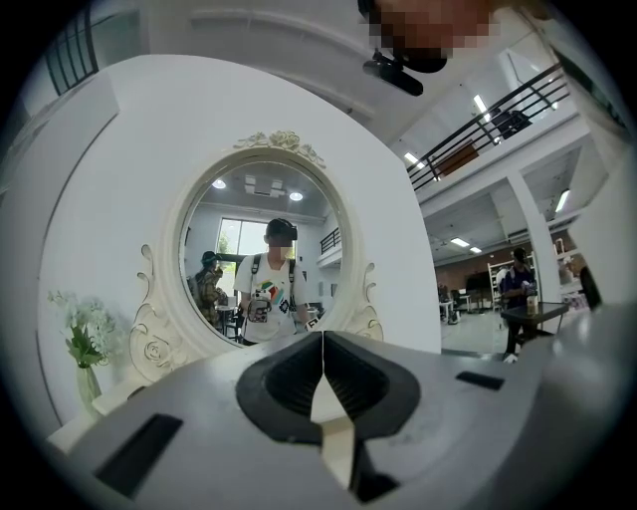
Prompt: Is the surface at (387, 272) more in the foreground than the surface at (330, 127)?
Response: Yes.

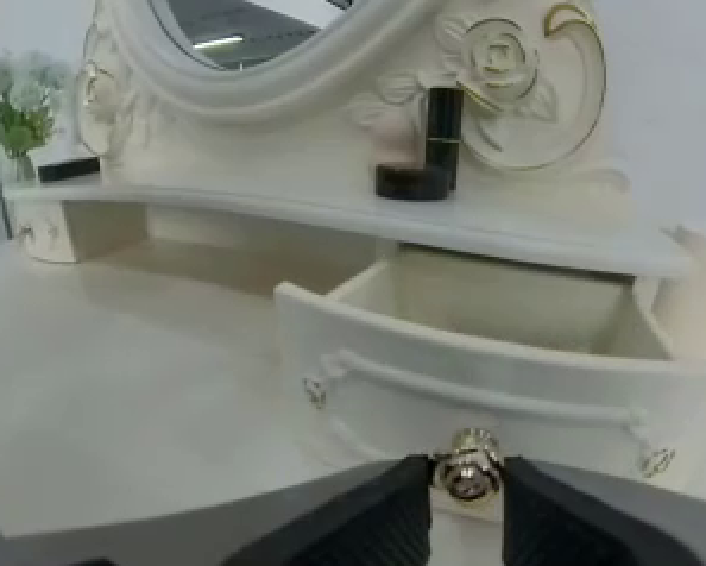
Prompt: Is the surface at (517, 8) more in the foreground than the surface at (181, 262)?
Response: Yes.

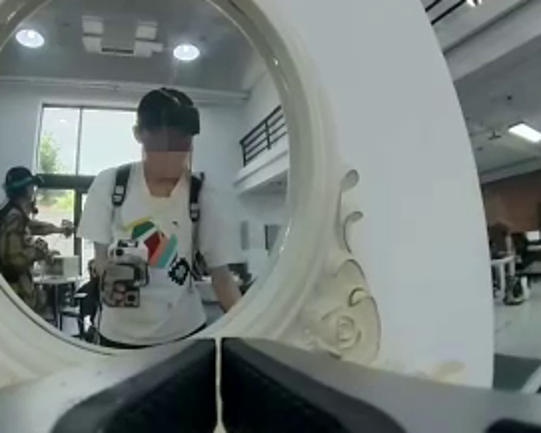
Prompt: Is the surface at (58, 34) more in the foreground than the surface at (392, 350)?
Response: Yes.

